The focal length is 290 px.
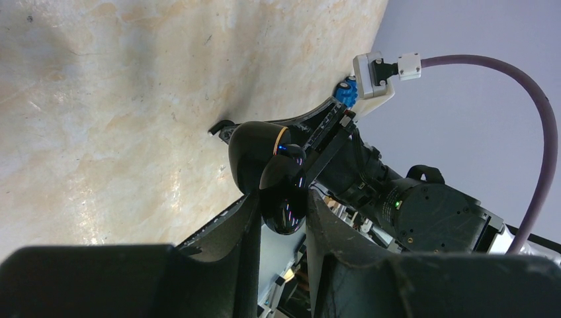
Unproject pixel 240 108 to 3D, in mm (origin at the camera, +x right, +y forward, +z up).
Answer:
(-50, 322, 57)

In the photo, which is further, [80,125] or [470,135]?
[470,135]

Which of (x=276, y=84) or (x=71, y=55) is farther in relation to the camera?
(x=276, y=84)

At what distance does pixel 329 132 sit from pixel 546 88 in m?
0.657

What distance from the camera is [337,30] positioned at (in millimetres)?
472

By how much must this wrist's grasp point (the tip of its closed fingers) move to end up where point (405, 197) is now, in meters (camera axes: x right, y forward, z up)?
(0.090, 0.062, -0.009)

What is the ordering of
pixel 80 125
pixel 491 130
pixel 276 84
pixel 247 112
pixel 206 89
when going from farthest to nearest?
pixel 491 130
pixel 276 84
pixel 247 112
pixel 206 89
pixel 80 125

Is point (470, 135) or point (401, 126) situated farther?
point (401, 126)

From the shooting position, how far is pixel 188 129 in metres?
0.262

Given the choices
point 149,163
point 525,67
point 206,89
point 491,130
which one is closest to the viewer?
point 149,163

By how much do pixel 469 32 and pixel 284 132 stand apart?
72.1cm

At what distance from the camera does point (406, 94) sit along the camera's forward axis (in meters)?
0.775

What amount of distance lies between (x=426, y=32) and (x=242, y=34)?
0.606 meters

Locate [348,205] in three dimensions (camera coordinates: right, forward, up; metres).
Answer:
(0.069, 0.311, -0.051)

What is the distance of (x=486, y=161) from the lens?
73.8 centimetres

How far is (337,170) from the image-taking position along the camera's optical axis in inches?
10.71

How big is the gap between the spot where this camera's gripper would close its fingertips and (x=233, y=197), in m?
0.272

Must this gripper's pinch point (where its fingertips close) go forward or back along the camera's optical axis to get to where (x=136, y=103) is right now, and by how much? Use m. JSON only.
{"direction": "forward", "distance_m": 0.054}

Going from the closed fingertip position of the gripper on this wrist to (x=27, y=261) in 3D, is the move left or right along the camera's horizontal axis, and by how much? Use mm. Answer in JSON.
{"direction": "left", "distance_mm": 30}

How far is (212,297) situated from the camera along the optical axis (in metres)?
0.052

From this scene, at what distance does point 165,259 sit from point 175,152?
244mm

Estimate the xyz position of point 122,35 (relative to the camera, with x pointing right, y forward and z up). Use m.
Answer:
(-0.100, 0.173, 0.075)

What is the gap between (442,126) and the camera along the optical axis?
0.759 meters

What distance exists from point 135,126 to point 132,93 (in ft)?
0.085

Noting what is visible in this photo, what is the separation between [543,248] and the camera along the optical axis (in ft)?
1.246

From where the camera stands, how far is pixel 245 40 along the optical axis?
10.94 inches

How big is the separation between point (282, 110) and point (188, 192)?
0.611 feet
